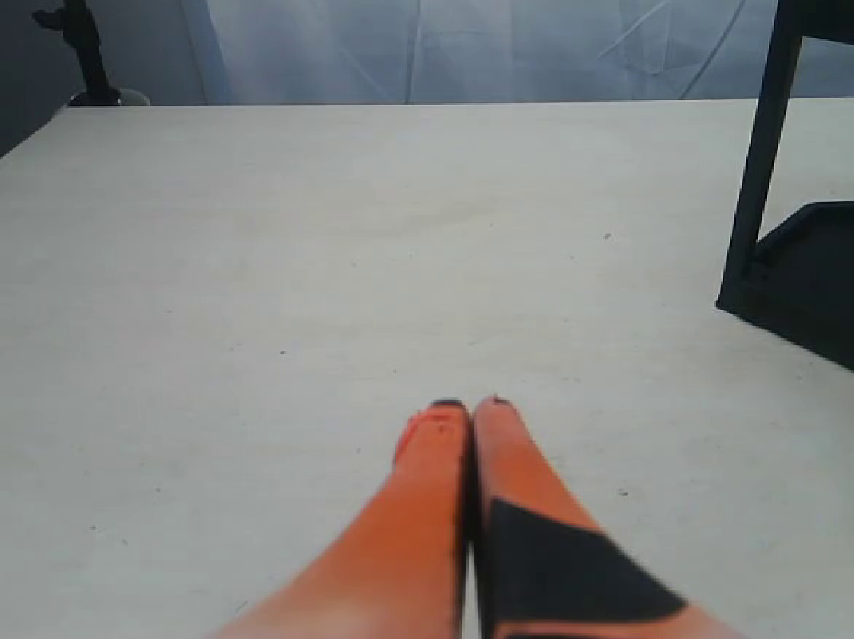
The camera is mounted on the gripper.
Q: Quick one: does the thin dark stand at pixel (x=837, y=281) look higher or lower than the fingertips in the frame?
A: higher
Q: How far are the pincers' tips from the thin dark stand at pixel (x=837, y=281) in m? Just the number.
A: 0.367
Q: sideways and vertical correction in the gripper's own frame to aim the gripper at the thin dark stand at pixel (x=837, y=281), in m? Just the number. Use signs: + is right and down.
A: [0.214, 0.086]
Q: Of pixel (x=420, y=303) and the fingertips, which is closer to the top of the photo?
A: pixel (x=420, y=303)
